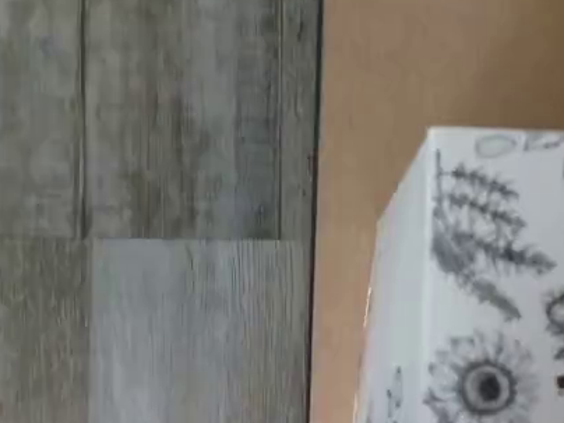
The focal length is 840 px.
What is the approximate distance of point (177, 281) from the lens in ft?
1.218

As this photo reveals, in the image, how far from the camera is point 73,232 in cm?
37.5

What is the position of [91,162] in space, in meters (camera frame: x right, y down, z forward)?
(-0.083, -0.021, 0.378)

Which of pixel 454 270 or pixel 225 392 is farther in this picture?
pixel 225 392

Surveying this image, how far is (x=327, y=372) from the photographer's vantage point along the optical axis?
0.292 meters

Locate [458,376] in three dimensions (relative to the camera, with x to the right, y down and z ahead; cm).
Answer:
(2.4, 2.2, 11.0)

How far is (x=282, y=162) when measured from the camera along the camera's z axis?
0.374 meters

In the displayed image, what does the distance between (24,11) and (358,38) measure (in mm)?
165

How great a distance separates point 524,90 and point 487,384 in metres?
0.205

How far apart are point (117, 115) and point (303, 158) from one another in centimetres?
8.4

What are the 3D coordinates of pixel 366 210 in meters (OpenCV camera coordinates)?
(0.030, -0.001, 0.295)

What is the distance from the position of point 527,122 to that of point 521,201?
193mm

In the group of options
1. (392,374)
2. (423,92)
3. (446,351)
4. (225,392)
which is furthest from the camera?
(225,392)

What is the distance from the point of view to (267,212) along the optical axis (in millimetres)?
372

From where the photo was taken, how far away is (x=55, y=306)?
37.3 centimetres

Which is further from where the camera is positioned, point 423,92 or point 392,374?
point 423,92

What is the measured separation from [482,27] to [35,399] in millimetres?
240

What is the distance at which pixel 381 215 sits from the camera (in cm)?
26.6

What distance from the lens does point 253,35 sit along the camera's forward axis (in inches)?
14.95

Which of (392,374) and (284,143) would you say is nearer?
(392,374)

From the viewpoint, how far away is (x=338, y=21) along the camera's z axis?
0.302 meters

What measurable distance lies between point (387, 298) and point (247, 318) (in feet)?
0.655

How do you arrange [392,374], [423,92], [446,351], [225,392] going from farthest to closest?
[225,392], [423,92], [392,374], [446,351]
